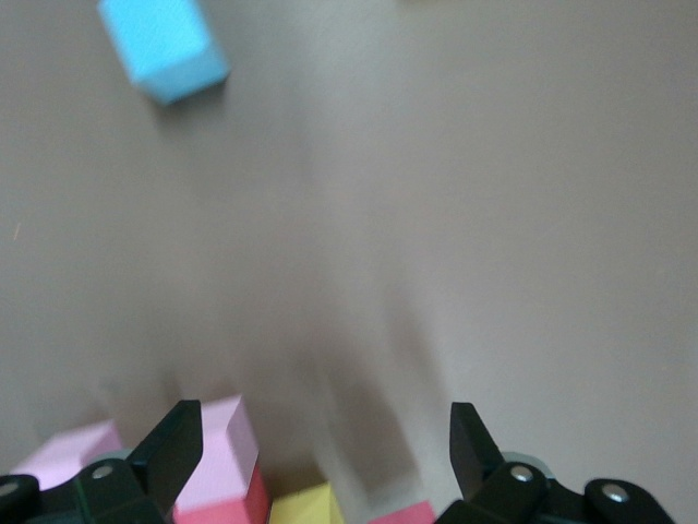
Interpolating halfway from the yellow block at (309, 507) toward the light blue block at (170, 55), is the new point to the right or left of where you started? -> Left.
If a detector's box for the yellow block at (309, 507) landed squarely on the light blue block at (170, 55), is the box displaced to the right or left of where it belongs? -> Left.
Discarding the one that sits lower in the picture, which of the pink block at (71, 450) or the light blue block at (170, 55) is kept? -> The light blue block.
